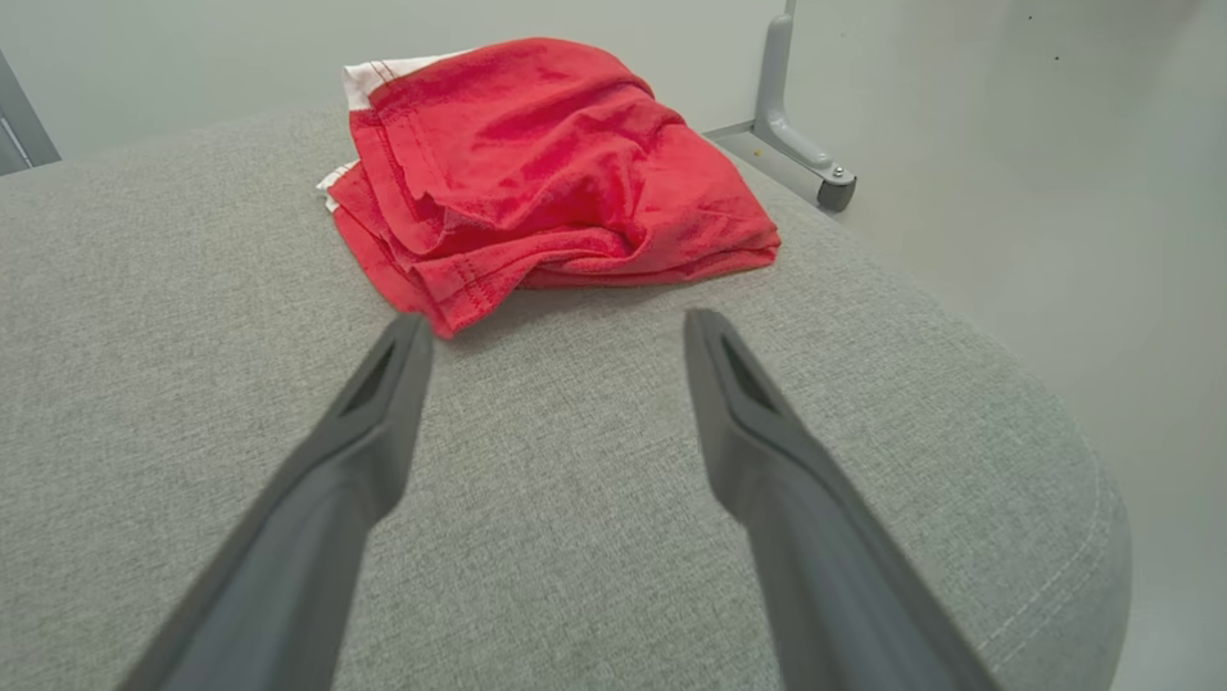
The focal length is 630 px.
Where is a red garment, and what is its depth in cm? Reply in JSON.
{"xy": [531, 180], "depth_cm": 26.1}
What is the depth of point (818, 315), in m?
0.260
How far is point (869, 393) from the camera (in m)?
0.230
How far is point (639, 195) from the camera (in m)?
0.259
